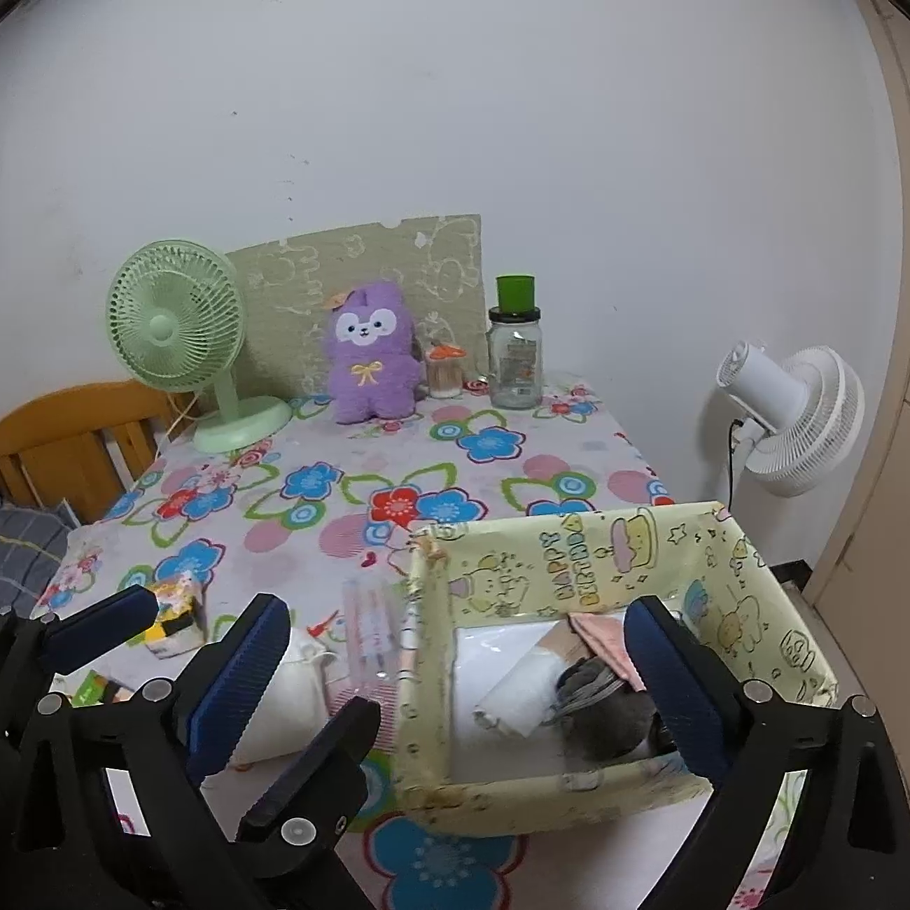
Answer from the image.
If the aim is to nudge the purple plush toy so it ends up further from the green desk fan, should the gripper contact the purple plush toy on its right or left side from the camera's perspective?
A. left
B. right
A
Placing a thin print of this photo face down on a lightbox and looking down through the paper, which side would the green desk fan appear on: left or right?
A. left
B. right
B
